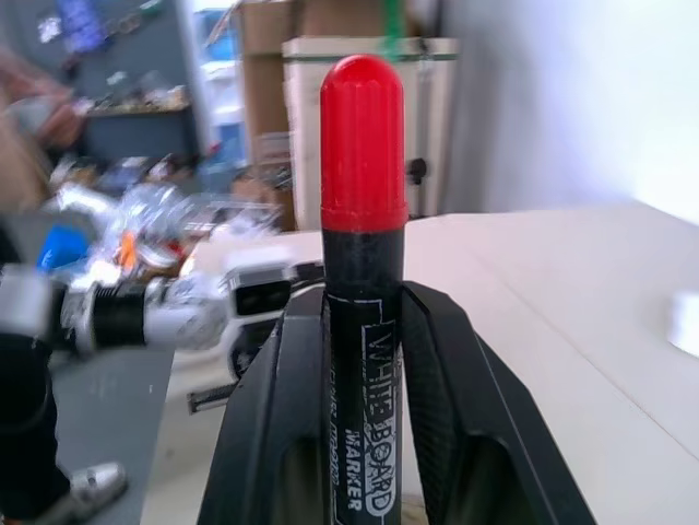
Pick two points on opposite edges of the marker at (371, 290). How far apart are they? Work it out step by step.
True size ~ 1.5 cm
Edge pixels: (326, 290), (400, 290)
Size in pixels = 400 - 326 = 74 px
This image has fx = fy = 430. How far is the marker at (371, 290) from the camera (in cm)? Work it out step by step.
Depth = focal length * true size / size in pixels = 430 * 1.5 / 74 = 8.7 cm
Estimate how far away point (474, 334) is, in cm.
7.5
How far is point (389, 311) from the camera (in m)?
0.089
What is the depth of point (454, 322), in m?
0.078
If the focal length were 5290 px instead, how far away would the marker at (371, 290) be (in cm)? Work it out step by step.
Depth = focal length * true size / size in pixels = 5290 * 1.5 / 74 = 107.2 cm
